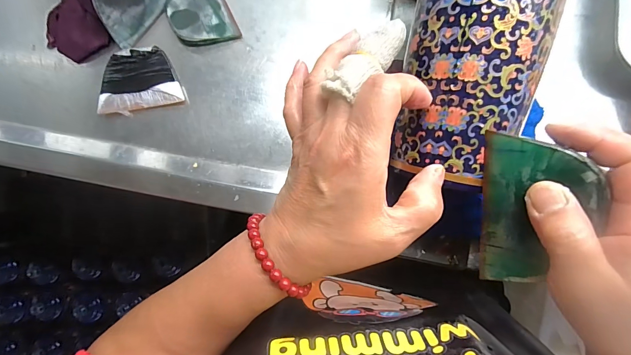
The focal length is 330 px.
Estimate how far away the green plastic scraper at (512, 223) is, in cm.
19.2
